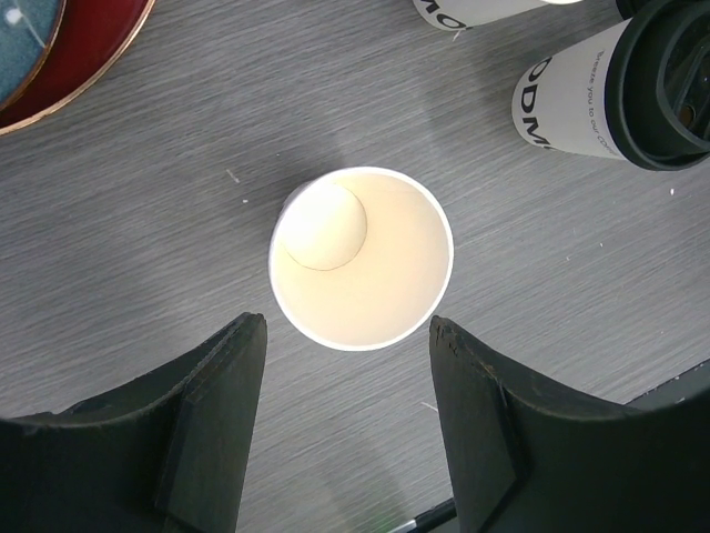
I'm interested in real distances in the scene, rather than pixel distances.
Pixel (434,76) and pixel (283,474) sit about 32.1 centimeters from each other.
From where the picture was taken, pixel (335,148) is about 29.4 centimeters away.
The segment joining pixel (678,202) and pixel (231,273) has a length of 38.4 centimeters.
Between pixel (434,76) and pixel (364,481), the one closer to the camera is pixel (434,76).
